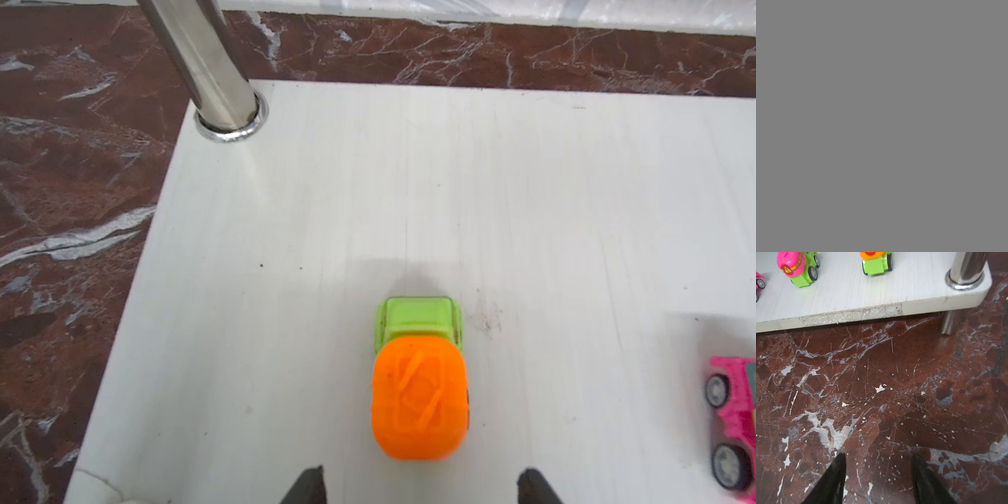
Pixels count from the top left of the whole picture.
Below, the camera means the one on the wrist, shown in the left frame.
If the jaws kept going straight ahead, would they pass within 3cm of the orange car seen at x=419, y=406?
Yes

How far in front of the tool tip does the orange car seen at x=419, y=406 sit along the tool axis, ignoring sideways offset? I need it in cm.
1.5

